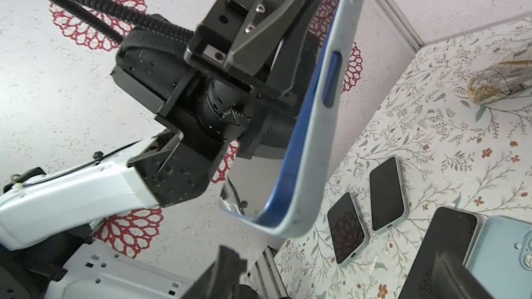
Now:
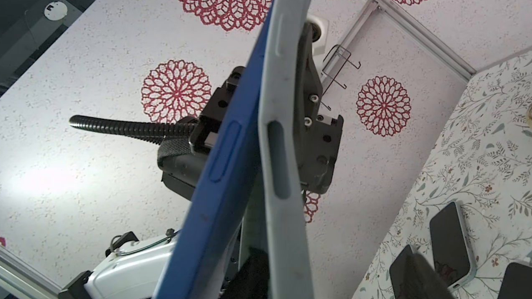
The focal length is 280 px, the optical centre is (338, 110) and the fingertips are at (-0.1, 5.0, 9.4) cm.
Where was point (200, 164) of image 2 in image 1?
[170, 68]
